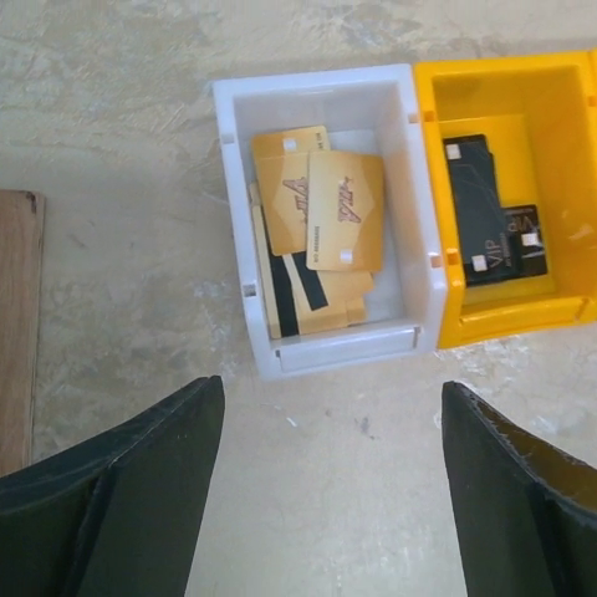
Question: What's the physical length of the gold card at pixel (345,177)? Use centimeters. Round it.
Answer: 8 cm

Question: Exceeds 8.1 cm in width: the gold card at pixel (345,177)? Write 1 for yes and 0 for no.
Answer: 0

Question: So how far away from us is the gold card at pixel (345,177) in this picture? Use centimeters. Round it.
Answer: 38 cm

